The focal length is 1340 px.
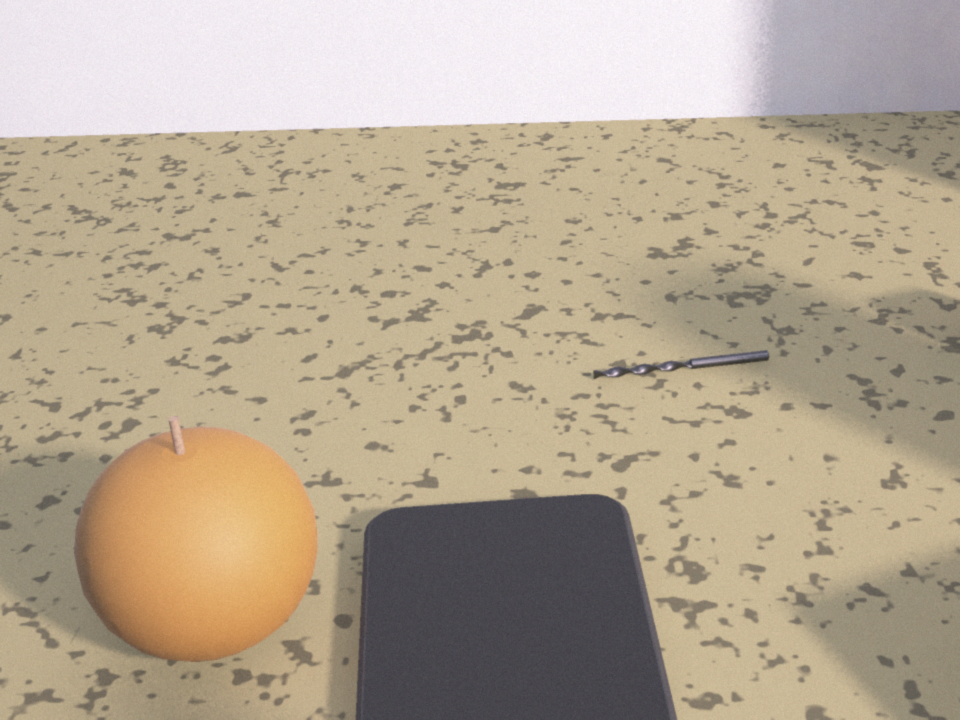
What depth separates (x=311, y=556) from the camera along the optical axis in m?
0.350

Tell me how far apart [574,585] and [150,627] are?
11.2 cm

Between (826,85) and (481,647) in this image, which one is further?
(826,85)

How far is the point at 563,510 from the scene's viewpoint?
0.393 m

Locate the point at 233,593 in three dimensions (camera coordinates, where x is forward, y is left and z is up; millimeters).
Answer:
(329, 60, -57)

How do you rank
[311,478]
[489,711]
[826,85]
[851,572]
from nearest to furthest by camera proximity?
[489,711] < [851,572] < [311,478] < [826,85]

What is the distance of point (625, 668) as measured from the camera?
1.099 feet

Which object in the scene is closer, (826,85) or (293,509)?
(293,509)

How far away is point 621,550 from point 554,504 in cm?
2.9

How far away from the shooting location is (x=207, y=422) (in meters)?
0.460

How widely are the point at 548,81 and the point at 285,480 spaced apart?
387 mm

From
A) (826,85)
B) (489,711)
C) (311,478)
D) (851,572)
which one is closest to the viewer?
(489,711)

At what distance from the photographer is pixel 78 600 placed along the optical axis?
38.2cm

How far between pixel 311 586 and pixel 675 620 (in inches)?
4.04

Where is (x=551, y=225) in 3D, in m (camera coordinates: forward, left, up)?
(0.583, -0.031, 0.058)

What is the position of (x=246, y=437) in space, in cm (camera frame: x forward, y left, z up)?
(35.4, 6.1, -2.0)

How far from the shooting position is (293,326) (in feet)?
1.694

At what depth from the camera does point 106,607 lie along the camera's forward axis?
13.14 inches

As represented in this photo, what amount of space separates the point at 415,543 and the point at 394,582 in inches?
0.69

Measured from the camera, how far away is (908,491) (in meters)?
0.405

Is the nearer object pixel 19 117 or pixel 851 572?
pixel 851 572

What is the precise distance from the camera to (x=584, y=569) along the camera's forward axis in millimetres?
369

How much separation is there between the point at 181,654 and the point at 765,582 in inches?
6.24
